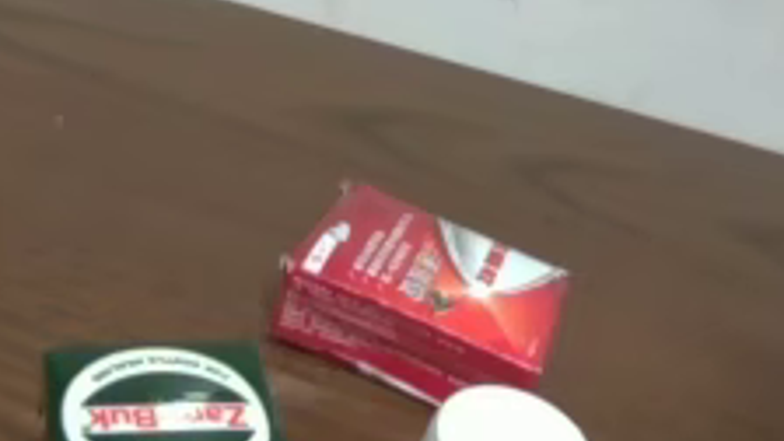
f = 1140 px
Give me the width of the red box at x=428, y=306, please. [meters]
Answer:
0.086
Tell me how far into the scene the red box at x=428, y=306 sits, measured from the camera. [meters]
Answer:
0.360
